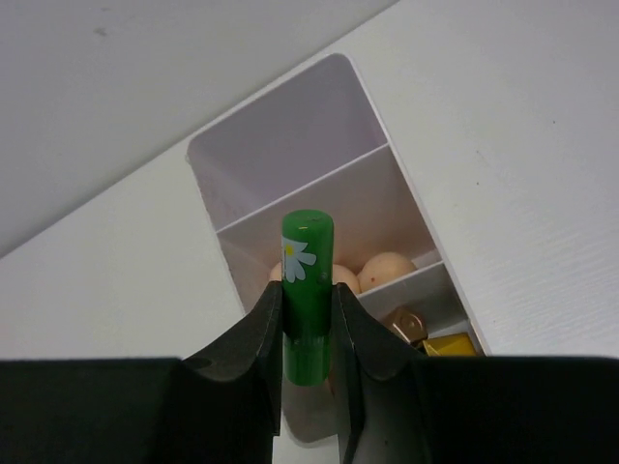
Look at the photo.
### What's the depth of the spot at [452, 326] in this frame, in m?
0.223 m

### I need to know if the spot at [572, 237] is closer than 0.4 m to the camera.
Yes

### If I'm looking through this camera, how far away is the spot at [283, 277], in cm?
13.1 cm

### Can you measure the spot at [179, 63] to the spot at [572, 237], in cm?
38.0 cm

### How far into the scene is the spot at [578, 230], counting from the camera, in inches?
8.7 in

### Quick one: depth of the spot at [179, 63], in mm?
388 mm

